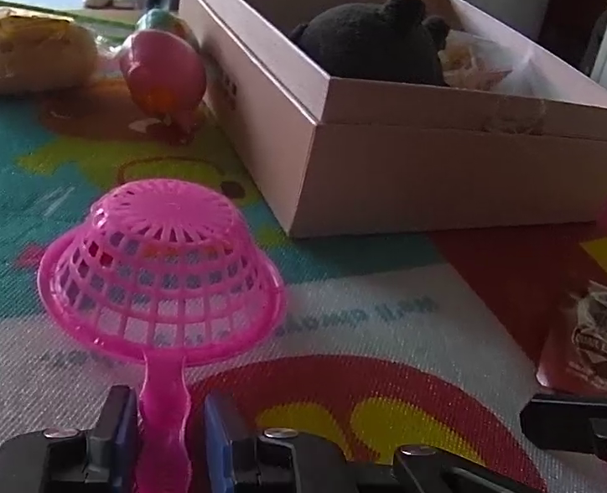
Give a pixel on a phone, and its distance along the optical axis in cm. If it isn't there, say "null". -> null
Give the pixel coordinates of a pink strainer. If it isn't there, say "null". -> <163, 281>
